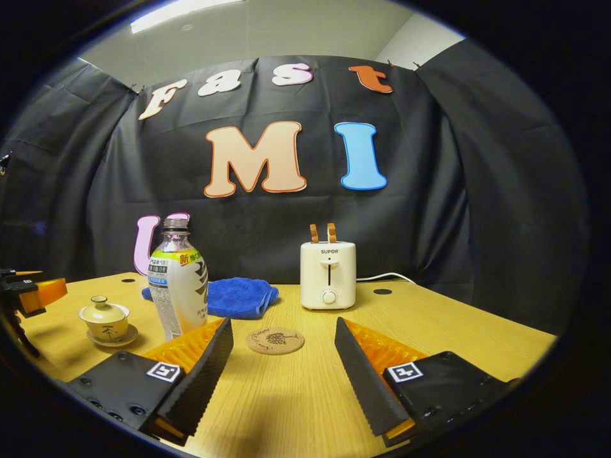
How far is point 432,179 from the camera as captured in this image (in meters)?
0.689

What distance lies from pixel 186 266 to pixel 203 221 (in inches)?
25.05

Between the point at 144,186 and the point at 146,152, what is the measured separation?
8.39 inches

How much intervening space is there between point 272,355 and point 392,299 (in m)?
0.390

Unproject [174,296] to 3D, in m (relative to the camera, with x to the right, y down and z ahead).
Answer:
(-0.124, 0.074, 0.156)

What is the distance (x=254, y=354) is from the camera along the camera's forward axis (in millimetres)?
256

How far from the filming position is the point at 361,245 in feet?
2.332

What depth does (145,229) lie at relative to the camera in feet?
2.384

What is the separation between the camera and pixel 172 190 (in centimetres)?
73.4

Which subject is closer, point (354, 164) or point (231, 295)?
point (231, 295)

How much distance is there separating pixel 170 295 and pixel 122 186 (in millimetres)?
1023

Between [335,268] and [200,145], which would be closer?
[335,268]

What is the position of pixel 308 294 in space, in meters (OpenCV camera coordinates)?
(0.009, 0.177, 0.469)

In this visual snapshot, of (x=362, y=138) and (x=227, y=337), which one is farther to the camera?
(x=362, y=138)

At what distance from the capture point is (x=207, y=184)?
2.385 feet

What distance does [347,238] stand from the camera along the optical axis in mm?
715

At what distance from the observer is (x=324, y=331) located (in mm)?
349
